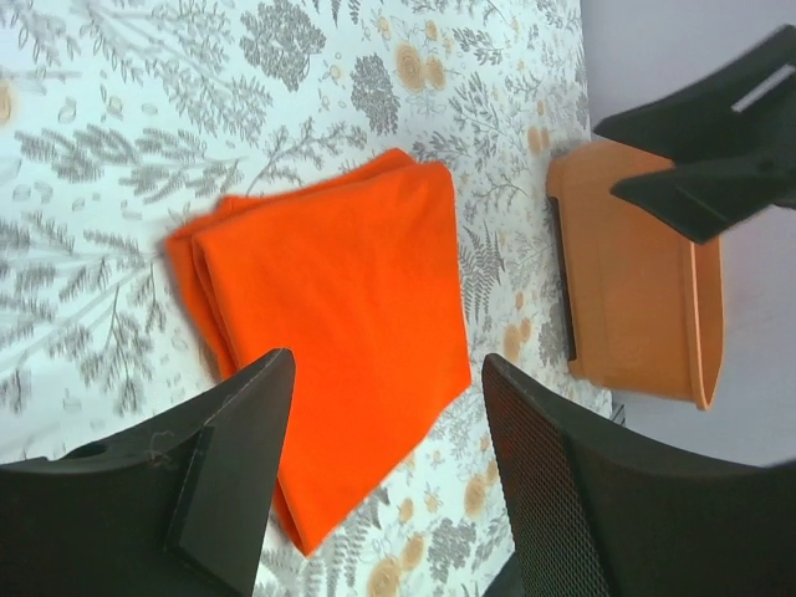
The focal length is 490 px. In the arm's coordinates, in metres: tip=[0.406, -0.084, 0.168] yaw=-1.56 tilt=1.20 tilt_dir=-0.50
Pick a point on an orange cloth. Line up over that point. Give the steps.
Orange cloth: at (336, 270)
Where the gripper would land: (147, 351)
Gap right in the picture ≈ 0.106 m
Gap up in the picture ≈ 0.051 m
Picture right, in the arm's axes = (cos(yaw), sin(yaw)) = (cos(-1.56), sin(-1.56)) = (0.011, -1.000)
Picture up, in the arm's axes = (-sin(yaw), cos(yaw)) = (1.000, 0.011)
Move = gap right × picture right + gap up × picture up = 0.106 × (0.011, -1.000) + 0.051 × (1.000, 0.011) = (0.052, -0.105) m
Goal = tip + move = (0.406, -0.084) + (0.052, -0.105) = (0.458, -0.189) m
Distance to move = √(0.052² + (-0.105)²) = 0.117 m
Already lined up (within 0.02 m)? 0.117 ≥ 0.02, so no
